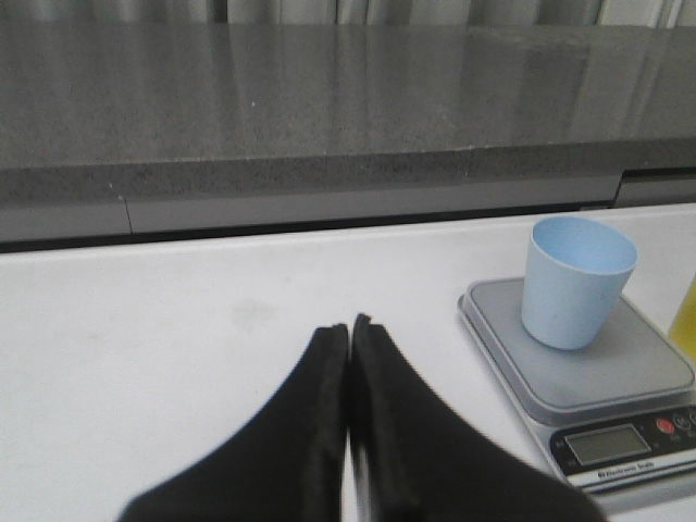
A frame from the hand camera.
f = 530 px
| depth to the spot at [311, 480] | 63 mm. |
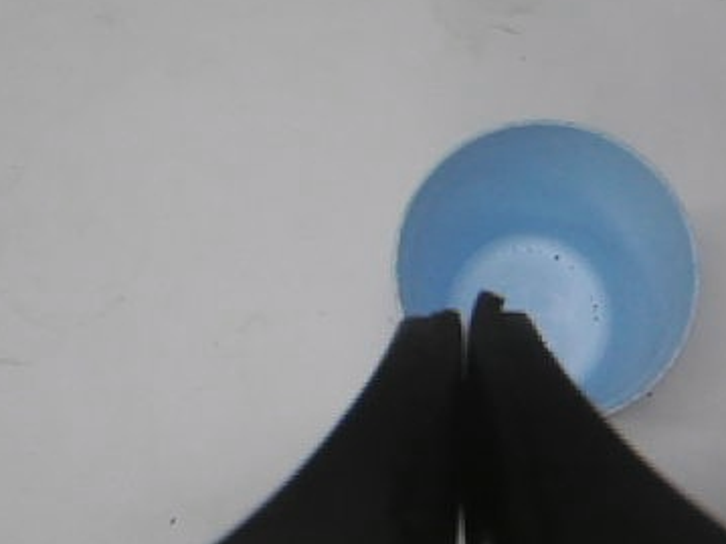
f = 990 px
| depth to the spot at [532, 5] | 345 mm. |
